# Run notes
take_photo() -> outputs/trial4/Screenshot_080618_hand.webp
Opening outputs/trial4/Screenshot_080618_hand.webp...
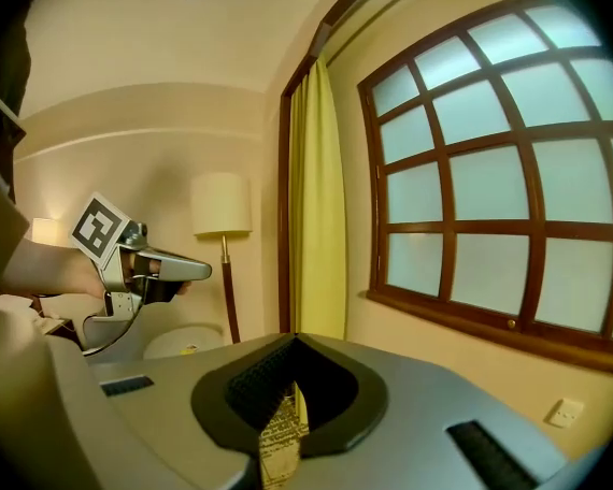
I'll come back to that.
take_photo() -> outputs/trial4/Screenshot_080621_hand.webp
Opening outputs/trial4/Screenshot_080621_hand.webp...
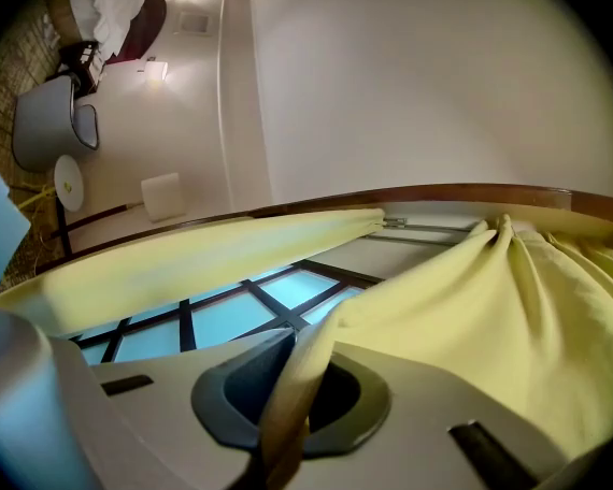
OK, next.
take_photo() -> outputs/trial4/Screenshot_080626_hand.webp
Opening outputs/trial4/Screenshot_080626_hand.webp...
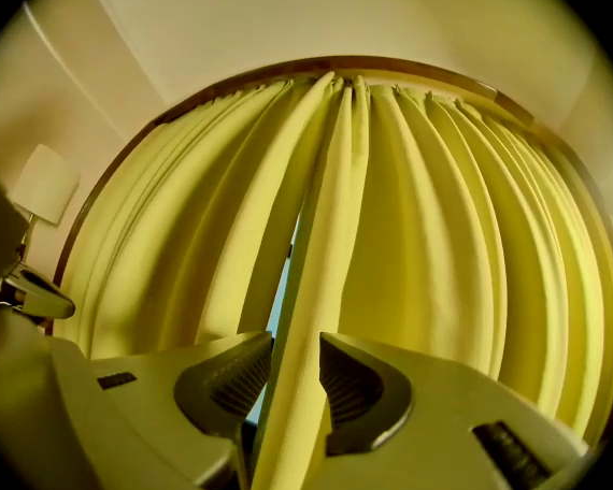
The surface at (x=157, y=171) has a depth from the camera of 45 centimeters.
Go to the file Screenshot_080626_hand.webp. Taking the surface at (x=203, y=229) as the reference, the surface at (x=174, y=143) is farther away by 23 centimeters.
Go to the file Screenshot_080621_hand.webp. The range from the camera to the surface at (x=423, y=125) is 56 centimeters.
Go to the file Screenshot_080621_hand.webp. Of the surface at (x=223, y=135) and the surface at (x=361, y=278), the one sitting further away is the surface at (x=223, y=135).
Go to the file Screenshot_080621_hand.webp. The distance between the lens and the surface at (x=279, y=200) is 216 centimeters.
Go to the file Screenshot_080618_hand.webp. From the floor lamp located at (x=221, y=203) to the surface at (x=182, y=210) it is 53 centimeters.
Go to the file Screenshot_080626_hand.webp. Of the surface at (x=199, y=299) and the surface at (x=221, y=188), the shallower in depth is the surface at (x=199, y=299).
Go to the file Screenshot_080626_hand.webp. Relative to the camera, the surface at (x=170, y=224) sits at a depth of 30 centimeters.
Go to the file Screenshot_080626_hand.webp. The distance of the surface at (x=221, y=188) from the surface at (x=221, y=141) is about 20 centimeters.
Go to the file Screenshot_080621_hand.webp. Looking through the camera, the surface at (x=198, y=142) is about 160 centimeters away.
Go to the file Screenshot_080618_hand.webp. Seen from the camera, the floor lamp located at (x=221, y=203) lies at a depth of 89 centimeters.
